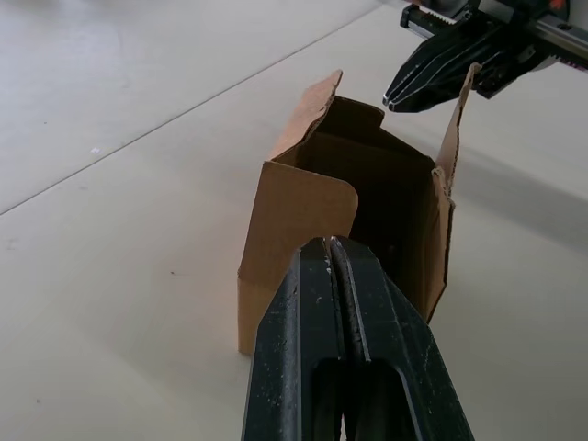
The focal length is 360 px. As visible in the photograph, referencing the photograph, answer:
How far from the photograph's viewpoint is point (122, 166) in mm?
249

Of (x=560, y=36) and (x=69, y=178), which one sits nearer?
(x=560, y=36)

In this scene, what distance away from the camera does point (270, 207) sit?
0.11m

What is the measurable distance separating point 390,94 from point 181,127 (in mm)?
176

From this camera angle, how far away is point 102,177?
239mm

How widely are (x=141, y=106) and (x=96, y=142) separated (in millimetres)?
55

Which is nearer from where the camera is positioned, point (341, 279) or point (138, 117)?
point (341, 279)

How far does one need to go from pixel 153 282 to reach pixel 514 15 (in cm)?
22.4

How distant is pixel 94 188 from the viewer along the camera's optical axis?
0.23 meters

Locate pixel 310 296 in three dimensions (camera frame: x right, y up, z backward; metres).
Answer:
(0.003, -0.014, -0.067)

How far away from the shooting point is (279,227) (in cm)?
11.3

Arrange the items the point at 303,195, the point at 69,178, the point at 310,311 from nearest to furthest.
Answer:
1. the point at 310,311
2. the point at 303,195
3. the point at 69,178

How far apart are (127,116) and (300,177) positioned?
238mm

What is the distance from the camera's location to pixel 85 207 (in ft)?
0.72

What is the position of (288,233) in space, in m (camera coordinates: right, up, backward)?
(-0.002, -0.005, -0.113)

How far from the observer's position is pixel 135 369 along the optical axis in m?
0.16

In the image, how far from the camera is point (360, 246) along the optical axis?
0.09 m

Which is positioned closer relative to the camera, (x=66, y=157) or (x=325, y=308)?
(x=325, y=308)

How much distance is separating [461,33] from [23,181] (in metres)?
0.27

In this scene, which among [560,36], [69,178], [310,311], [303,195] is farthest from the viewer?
[69,178]

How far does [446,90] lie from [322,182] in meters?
0.12

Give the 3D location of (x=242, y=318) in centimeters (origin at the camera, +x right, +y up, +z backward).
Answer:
(-2.1, -3.9, -14.3)

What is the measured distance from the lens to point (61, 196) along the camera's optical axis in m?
0.22
